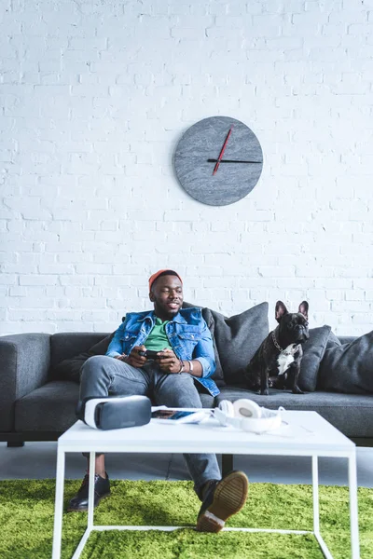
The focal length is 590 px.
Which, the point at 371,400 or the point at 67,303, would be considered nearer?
the point at 371,400

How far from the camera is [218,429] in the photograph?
1639 millimetres

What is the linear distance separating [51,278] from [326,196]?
1.82 m

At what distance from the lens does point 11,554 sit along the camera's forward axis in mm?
1791

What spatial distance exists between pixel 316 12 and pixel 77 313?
2467mm

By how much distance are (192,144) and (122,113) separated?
1.62 ft

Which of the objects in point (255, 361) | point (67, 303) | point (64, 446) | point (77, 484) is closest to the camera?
point (64, 446)

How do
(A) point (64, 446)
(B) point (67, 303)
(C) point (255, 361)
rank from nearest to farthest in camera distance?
(A) point (64, 446) → (C) point (255, 361) → (B) point (67, 303)

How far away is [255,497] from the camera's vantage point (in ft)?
7.84

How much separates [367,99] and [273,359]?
76.0 inches

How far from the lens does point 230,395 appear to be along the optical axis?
2.75 m

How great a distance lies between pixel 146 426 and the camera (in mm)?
1670

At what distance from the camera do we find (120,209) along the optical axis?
3.76 m

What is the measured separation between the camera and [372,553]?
181 cm

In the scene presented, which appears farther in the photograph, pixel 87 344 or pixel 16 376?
pixel 87 344

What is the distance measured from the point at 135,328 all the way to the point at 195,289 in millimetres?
889

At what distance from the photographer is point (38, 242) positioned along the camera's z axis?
12.3 ft

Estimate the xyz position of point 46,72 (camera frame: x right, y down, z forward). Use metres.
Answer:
(-0.90, -1.34, 3.81)

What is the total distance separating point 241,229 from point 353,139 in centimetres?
93

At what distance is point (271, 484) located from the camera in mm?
2592

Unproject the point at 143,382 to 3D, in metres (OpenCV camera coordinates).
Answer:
(-0.19, 0.45, 2.58)

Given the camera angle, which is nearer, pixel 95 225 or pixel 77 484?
pixel 77 484

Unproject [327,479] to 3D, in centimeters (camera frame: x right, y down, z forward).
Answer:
(65, 93, 274)
